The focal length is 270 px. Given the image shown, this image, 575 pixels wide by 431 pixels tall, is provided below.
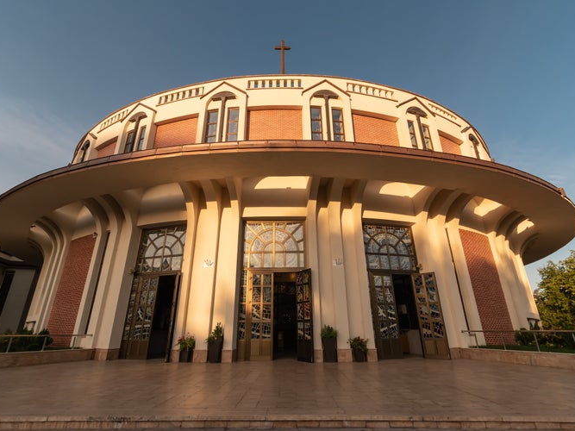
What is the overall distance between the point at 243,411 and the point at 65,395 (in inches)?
129

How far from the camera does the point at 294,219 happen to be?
1056 centimetres

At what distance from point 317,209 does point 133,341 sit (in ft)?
28.0

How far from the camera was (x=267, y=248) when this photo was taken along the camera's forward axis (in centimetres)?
1030

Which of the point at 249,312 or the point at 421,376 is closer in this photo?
the point at 421,376

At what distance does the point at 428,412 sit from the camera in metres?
3.44

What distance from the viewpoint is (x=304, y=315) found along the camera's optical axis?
30.4 ft

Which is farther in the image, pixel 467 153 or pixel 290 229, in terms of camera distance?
pixel 467 153

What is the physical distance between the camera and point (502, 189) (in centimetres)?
937

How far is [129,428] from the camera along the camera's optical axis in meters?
3.21

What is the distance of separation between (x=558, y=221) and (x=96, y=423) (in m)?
16.6

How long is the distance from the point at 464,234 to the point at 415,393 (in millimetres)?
9640

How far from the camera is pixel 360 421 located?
3267mm

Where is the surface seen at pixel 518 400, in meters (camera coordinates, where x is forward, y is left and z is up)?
(4.00, -3.38, -2.70)

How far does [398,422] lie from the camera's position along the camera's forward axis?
3250mm

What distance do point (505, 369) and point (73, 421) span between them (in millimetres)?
9029

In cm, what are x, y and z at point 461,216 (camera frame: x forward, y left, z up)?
(1209, -773, -5)

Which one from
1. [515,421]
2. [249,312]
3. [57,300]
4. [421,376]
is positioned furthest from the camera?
[57,300]

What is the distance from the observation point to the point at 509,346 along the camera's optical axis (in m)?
9.71

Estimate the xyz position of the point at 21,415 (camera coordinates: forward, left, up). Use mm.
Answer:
(3399, 3407, -2550)

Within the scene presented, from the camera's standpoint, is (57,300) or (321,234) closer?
(321,234)

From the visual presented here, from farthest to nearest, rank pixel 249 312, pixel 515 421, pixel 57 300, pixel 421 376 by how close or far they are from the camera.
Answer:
pixel 57 300 → pixel 249 312 → pixel 421 376 → pixel 515 421

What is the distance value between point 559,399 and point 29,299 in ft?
92.2
